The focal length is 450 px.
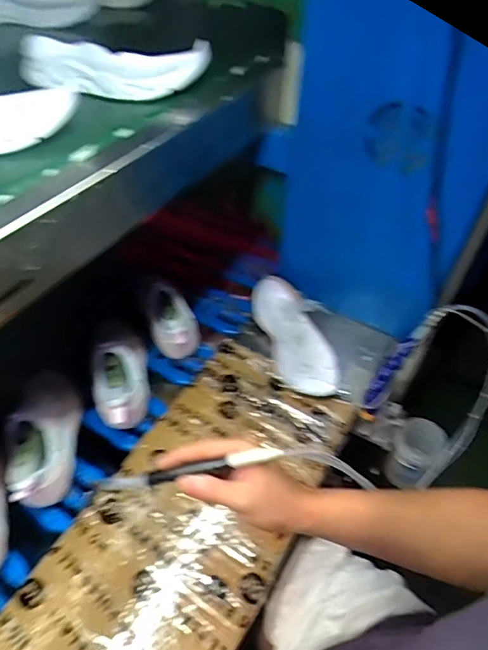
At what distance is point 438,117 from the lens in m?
0.547

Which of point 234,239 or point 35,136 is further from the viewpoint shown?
point 234,239

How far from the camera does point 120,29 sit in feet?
2.575

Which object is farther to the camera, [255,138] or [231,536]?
[255,138]

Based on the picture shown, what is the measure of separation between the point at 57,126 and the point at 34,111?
3.1cm

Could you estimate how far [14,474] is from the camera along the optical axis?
22.10 inches

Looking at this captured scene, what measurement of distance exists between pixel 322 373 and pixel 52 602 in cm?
45.6

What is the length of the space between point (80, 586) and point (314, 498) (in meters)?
0.297

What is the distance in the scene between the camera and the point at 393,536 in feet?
1.360

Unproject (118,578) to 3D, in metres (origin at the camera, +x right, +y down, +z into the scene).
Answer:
(-0.146, 0.295, 0.520)

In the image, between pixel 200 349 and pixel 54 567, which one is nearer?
pixel 54 567

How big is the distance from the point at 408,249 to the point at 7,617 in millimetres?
737

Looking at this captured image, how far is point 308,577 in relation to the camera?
23.05 inches

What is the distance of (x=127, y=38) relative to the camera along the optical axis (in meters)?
0.801

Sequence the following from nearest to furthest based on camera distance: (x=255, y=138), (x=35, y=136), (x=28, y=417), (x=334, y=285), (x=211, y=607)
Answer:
(x=35, y=136)
(x=211, y=607)
(x=28, y=417)
(x=255, y=138)
(x=334, y=285)

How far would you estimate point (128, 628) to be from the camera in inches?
19.33

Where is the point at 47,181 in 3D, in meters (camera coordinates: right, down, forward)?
(-0.184, -0.135, 0.420)

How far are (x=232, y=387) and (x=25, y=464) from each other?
0.304 metres

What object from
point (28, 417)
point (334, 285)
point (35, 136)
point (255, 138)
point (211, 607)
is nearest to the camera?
point (35, 136)

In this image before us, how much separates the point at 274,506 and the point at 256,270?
638 mm

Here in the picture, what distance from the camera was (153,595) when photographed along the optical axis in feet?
1.681

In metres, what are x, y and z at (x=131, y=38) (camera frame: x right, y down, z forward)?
(-0.202, -0.515, 0.804)

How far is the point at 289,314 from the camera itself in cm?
78.9
